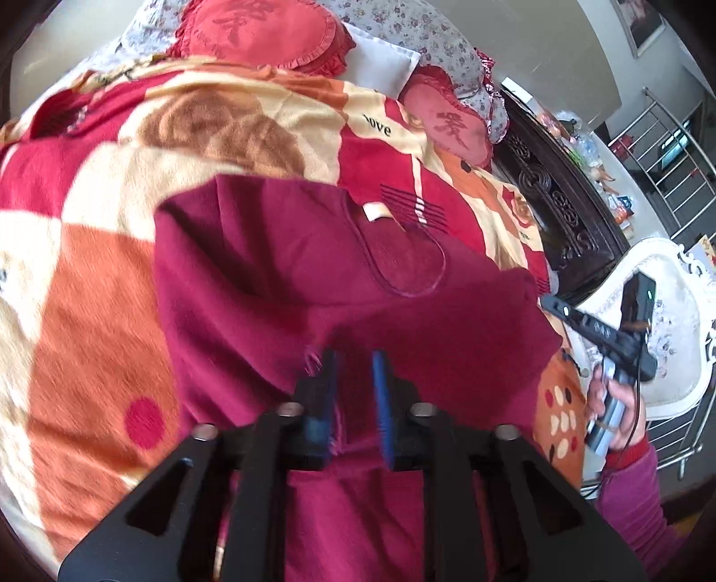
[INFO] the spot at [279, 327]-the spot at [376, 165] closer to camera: The spot at [279, 327].
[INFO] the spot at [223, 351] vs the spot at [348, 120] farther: The spot at [348, 120].
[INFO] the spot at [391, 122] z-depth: 399 millimeters.
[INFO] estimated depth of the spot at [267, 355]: 144 millimeters.
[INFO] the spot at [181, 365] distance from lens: 132 millimeters.
